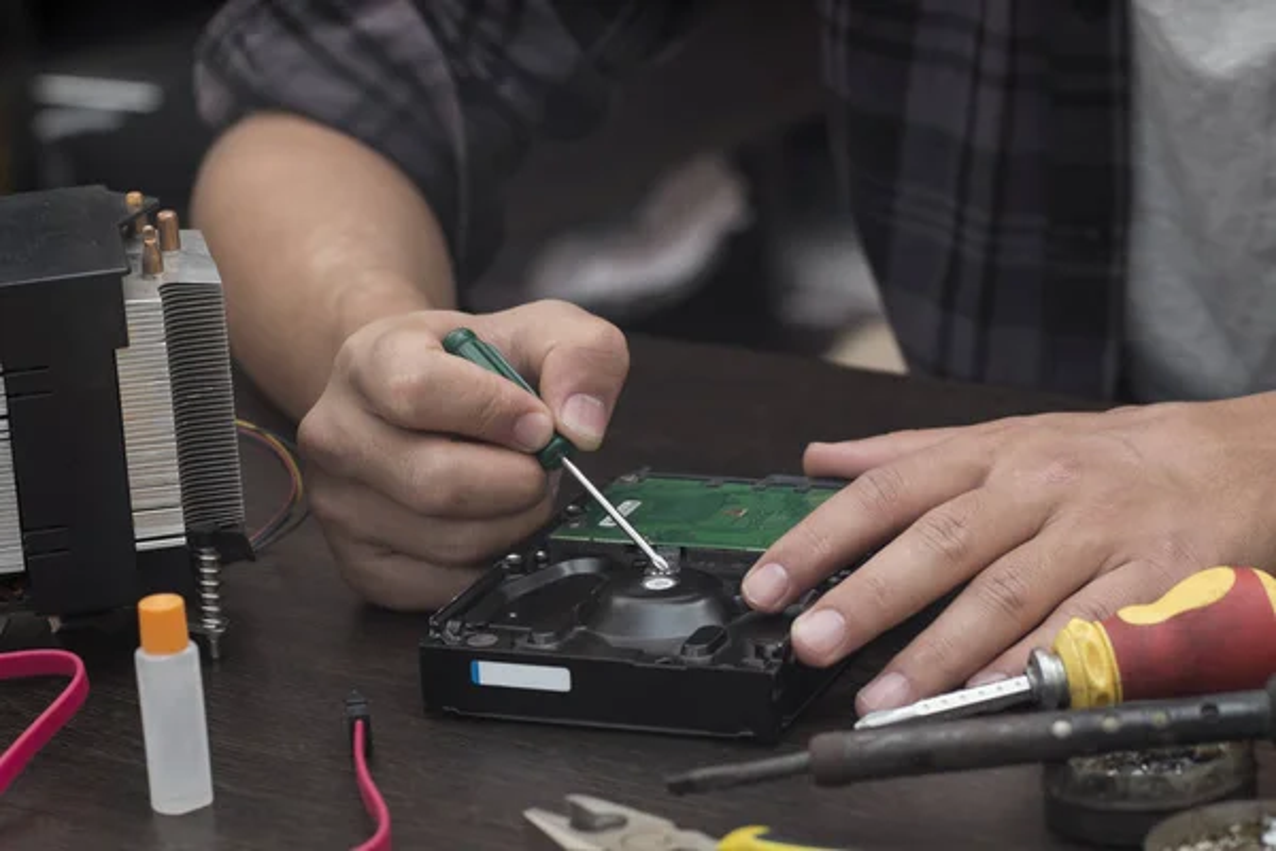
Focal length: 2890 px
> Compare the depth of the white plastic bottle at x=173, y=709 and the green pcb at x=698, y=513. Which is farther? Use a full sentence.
In terms of distance to the camera, between the white plastic bottle at x=173, y=709 and the green pcb at x=698, y=513 the larger belongs to the green pcb.
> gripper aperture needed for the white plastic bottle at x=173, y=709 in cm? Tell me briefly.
The white plastic bottle at x=173, y=709 is approximately 1.5cm in width.
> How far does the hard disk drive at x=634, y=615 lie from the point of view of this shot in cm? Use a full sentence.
The distance between the lens and the hard disk drive at x=634, y=615 is 78.2cm.
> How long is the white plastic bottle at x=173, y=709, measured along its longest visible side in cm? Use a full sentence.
The estimate for the length of the white plastic bottle at x=173, y=709 is 5.6cm.
